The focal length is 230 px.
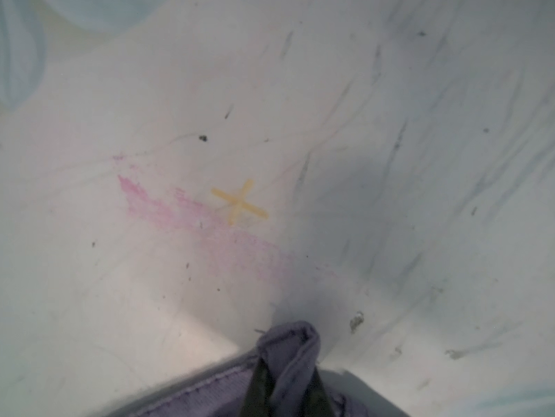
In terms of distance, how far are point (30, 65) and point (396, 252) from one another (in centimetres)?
15.4

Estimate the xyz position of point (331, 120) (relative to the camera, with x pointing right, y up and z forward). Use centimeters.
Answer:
(2.0, 3.0, 8.7)

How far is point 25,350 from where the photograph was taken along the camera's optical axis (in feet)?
0.335

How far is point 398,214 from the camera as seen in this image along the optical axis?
0.289 ft

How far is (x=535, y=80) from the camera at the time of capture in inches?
3.22

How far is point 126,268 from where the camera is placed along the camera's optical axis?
0.097 m

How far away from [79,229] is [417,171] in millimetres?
135

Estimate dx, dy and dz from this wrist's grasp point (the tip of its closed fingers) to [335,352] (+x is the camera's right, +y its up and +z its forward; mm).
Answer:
(22, 1, 2)

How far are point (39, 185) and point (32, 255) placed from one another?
2.8cm

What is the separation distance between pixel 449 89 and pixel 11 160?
16.8 cm

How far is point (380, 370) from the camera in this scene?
3.64 inches

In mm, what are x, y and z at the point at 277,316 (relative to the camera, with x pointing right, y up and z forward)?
(0, -42, 94)

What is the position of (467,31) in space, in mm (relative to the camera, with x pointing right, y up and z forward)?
(66, 57, 83)

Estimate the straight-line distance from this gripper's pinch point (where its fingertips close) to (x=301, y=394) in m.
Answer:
0.015

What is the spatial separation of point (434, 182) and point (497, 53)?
0.045 m

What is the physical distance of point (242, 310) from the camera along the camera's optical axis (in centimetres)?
9.5

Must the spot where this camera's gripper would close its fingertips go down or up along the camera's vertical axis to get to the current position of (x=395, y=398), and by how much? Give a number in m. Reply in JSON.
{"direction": "down", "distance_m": 0.019}

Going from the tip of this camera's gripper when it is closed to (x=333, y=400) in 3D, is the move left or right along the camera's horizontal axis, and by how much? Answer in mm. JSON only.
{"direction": "right", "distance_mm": 21}

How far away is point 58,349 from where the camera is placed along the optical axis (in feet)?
0.332

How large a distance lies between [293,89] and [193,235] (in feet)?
0.212

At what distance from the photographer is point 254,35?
0.287ft

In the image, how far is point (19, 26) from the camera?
3.67 inches
